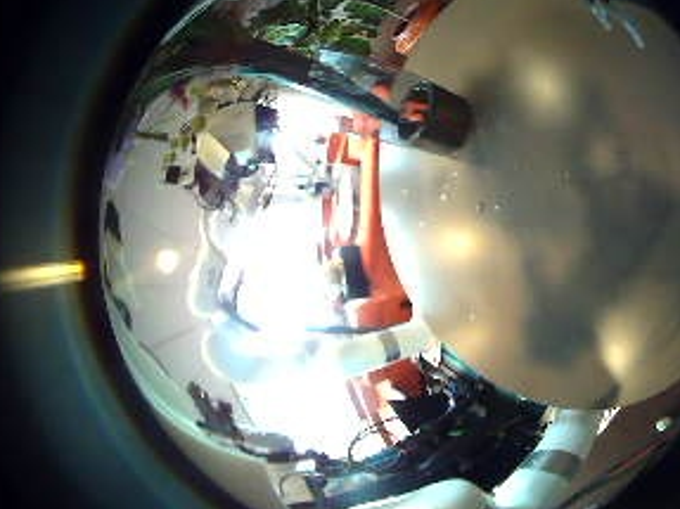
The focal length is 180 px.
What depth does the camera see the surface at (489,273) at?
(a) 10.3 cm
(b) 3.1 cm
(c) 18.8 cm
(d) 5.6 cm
(c) 18.8 cm
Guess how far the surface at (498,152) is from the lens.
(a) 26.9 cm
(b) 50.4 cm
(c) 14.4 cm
(c) 14.4 cm
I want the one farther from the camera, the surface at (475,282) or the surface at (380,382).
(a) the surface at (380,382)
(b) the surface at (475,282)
(a) the surface at (380,382)
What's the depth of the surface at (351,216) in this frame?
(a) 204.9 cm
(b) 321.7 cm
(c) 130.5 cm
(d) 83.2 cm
(a) 204.9 cm
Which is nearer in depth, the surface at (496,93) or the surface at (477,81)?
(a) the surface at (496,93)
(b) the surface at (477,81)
(a) the surface at (496,93)
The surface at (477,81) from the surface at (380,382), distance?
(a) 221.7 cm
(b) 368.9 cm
(a) 221.7 cm
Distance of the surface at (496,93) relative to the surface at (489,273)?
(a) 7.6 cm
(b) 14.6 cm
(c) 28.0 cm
(c) 28.0 cm
